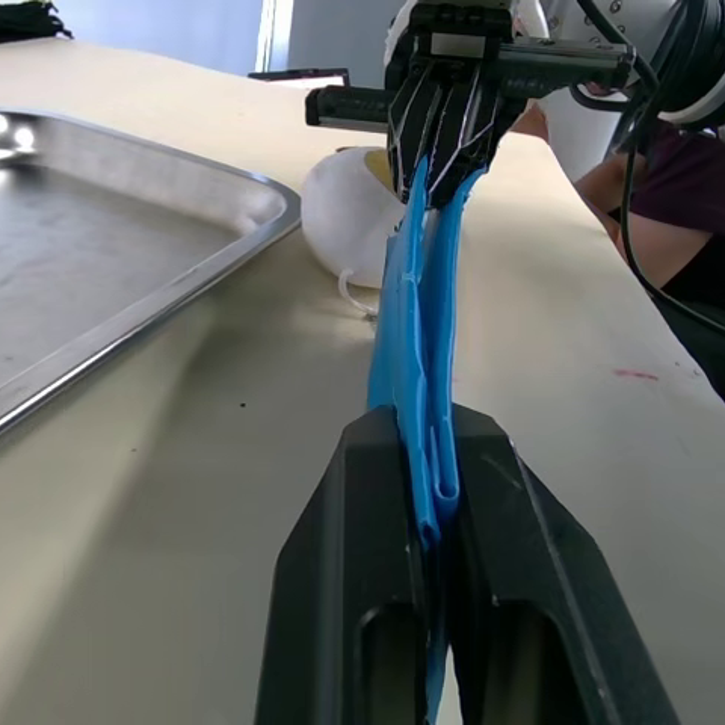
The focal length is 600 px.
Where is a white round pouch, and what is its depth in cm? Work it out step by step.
Pixel: (346, 207)
Endpoints: (352, 147), (352, 304)
Size in the image = 304 - 147 = 157 px
True size: about 7.0 cm
Depth = focal length * true size / size in the image = 600 * 7.0 / 157 = 26.8 cm
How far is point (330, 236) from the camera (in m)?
0.253
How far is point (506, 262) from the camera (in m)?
0.346
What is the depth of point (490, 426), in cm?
7.8
